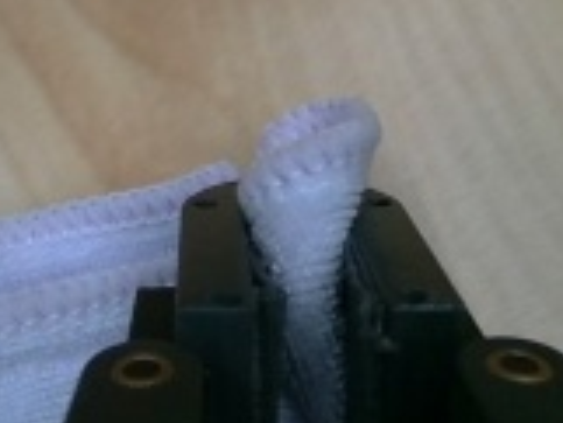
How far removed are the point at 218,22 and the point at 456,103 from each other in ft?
0.143

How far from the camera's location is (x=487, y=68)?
0.135 meters

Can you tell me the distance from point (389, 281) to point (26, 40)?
3.37 inches

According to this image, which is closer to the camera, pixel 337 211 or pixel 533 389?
pixel 533 389

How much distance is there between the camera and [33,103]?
128 mm

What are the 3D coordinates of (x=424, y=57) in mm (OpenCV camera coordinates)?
(25, -27, 134)

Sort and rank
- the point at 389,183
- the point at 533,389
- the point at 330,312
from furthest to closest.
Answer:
the point at 389,183, the point at 330,312, the point at 533,389

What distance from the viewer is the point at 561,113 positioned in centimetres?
13.3

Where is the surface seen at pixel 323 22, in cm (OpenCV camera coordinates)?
(0.7, -3.4, 13.5)

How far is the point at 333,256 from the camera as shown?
0.090 m

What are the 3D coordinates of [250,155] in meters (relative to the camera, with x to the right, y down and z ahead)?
(-0.005, -0.009, 0.125)

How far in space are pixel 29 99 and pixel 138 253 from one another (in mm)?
46

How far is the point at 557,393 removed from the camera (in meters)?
0.066

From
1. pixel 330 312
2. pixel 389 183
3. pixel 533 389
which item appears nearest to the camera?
pixel 533 389

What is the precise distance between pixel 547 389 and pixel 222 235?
0.037 metres

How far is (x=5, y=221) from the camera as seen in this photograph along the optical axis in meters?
0.100

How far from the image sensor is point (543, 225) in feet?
0.415

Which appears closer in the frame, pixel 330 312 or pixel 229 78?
pixel 330 312

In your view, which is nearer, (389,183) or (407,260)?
(407,260)

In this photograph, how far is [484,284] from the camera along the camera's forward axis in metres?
0.123

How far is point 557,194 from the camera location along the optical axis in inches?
5.05
